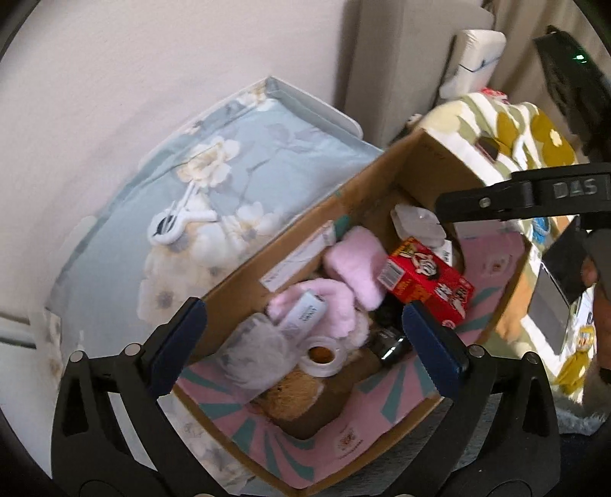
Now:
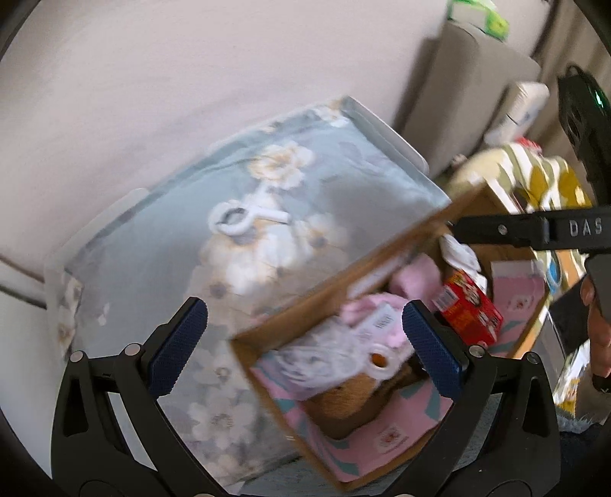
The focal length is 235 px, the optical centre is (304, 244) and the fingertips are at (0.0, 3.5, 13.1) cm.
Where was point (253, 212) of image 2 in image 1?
[182, 217]
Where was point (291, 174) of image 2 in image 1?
[218, 170]
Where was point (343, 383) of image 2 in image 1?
[279, 384]
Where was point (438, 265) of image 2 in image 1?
[379, 238]
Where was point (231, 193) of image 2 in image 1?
[165, 202]
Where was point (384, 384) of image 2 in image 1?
[332, 381]
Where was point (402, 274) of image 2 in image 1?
[333, 254]
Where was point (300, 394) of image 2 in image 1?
[244, 397]
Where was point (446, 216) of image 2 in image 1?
[380, 178]
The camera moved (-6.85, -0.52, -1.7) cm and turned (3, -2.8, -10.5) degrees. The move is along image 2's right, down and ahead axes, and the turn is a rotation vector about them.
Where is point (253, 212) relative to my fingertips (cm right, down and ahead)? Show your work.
Same point in image 1: (182, 217)
Lens distortion: too large to triangulate
Estimated depth ≈ 31.0 cm
Right of the camera ≈ -6.9 cm
Down from the camera ≈ -4.4 cm
Offset = (right, down, depth) - fingertips = (-6.9, -4.4, 31.0) - (0.0, 3.5, 13.1) = (-6.9, -7.9, 17.9) cm
Between the fingers? no
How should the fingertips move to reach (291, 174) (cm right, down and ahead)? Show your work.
Same point in image 1: (218, 170)
Lens distortion: too large to triangulate
Estimated depth ≈ 33.6 cm
Right of the camera ≈ -1.9 cm
Down from the camera ≈ -10.3 cm
Offset = (right, down, depth) - fingertips = (-1.9, -10.3, 33.6) - (0.0, 3.5, 13.1) = (-1.9, -13.8, 20.5) cm
Between the fingers? no
